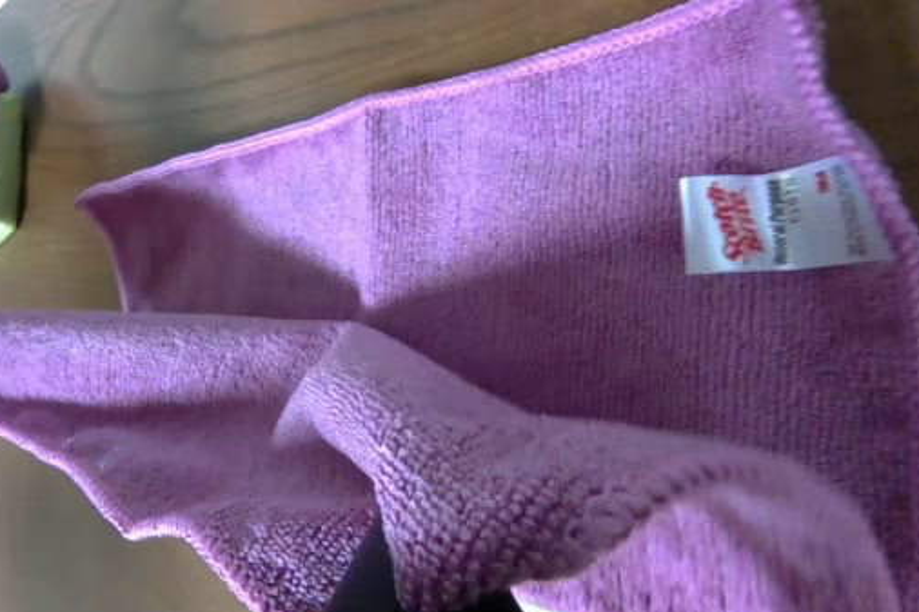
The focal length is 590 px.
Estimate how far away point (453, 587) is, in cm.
6.6
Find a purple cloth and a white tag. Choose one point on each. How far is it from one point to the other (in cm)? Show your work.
Purple cloth: at (482, 338), depth ≈ 16.4 cm
White tag: at (789, 218), depth ≈ 11.6 cm
Gap across the image ≈ 6.1 cm
Depth gap = 16.4 - 11.6 = 4.8 cm
Straight-line distance = sqrt(gap across the image^2 + depth gap^2) = sqrt(6.1^2 + 4.8^2) = 7.8 cm
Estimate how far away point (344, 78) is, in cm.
21.2
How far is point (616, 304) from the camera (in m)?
0.140
